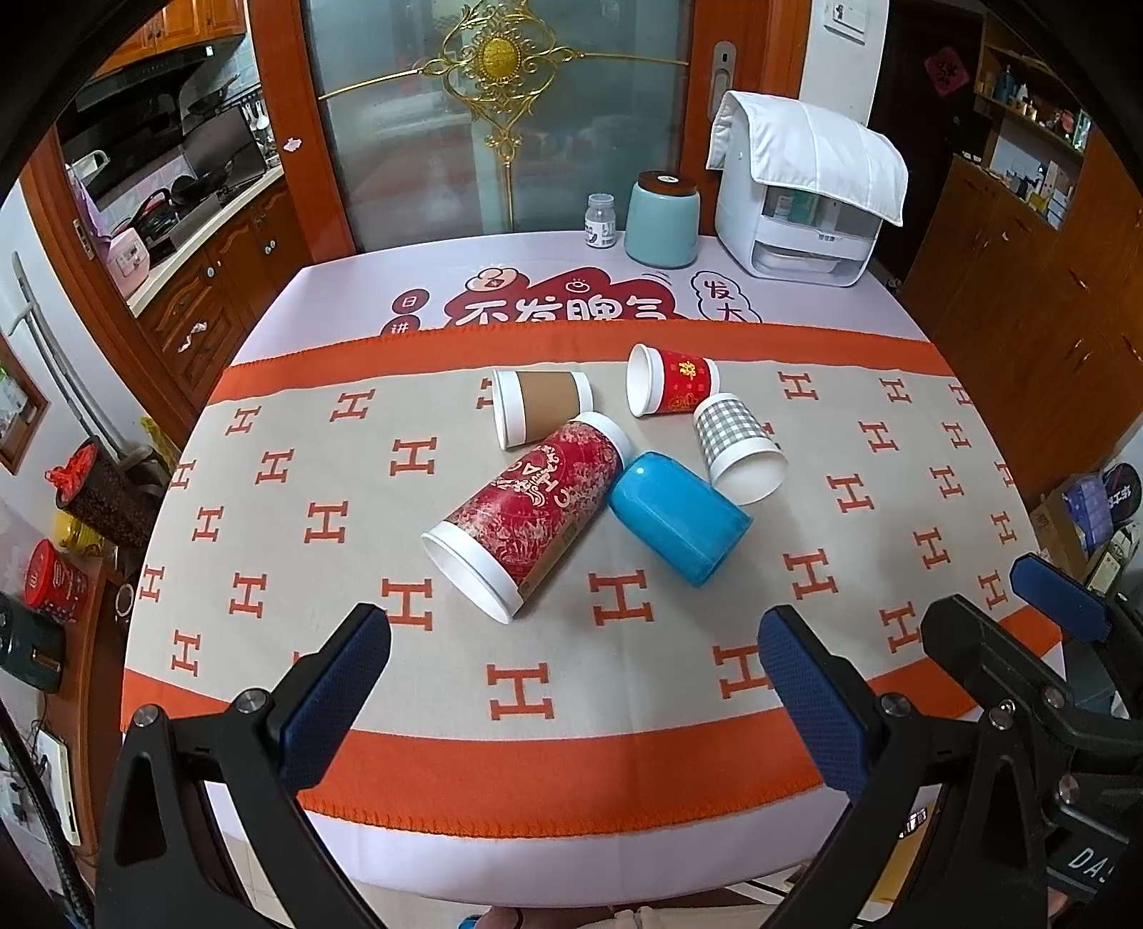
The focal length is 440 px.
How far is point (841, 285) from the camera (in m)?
0.65
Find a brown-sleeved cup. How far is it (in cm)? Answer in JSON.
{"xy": [540, 411], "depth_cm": 40.6}
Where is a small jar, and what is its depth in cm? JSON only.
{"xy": [601, 220], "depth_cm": 64.3}
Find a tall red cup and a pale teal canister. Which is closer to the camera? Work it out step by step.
Tall red cup: at (526, 515), depth ≈ 31.7 cm
Pale teal canister: at (663, 219), depth ≈ 57.3 cm
Depths: 31.7 < 57.3
Closer to the camera: tall red cup
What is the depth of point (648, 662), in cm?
33.3
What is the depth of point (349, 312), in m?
0.60
